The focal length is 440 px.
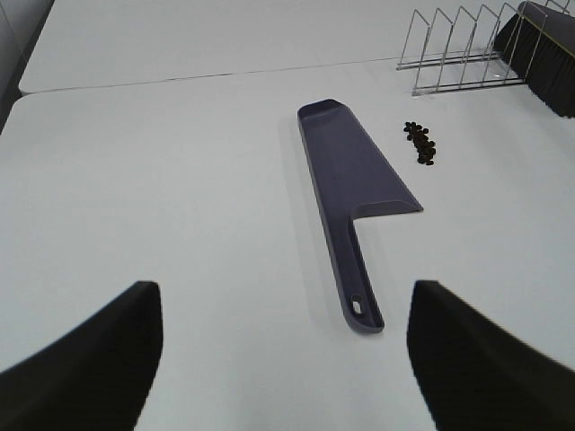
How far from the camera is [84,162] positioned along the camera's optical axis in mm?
526

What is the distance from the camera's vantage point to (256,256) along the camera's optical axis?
1.416ft

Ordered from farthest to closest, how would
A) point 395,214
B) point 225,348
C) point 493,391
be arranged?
1. point 395,214
2. point 225,348
3. point 493,391

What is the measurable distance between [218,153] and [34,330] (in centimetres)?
26.1

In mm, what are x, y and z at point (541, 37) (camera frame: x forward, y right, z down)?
(589, 336, -209)

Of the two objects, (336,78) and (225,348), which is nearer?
(225,348)

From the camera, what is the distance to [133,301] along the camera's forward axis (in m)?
0.102

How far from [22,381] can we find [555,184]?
1.773ft

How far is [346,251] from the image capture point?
43.0 centimetres

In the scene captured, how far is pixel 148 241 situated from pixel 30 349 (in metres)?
0.133

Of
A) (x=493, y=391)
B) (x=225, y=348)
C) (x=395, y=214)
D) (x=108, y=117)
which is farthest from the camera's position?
(x=108, y=117)

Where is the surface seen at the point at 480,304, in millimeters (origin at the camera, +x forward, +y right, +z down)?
(393, 171, 96)

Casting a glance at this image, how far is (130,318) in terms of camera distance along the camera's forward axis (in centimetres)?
9.7

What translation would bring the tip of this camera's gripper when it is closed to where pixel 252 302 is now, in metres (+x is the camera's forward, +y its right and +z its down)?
(0.278, -0.029, 0.064)

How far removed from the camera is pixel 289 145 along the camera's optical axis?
541 mm

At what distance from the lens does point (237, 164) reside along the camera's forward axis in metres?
0.520

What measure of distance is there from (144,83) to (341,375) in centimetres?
48.5

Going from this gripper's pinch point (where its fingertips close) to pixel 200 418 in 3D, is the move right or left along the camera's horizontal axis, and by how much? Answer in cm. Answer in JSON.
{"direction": "left", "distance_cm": 6.3}

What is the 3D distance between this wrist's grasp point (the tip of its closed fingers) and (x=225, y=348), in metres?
0.271

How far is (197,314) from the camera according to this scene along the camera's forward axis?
0.391 m

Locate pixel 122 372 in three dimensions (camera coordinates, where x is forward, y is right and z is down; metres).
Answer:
(0.094, -0.034, 0.037)

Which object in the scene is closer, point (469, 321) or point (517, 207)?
point (469, 321)

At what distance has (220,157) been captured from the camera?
528 millimetres

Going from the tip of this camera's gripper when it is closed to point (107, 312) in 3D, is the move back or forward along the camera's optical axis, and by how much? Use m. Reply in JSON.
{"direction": "back", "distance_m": 0.023}

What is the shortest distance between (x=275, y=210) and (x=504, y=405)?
1.310 feet

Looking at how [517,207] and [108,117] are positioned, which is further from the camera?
[108,117]

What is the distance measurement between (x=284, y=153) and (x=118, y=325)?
44.9 centimetres
